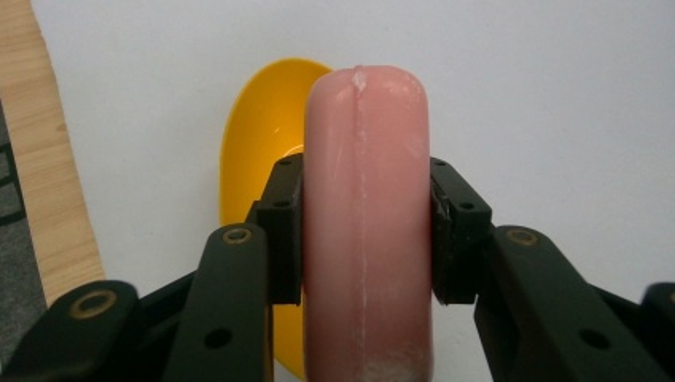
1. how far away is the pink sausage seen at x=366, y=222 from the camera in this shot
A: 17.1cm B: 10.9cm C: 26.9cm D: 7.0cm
D
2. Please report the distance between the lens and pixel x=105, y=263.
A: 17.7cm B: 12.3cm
A
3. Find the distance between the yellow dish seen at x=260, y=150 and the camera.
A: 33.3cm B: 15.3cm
B
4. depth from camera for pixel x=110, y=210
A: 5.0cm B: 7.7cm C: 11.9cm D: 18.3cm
D
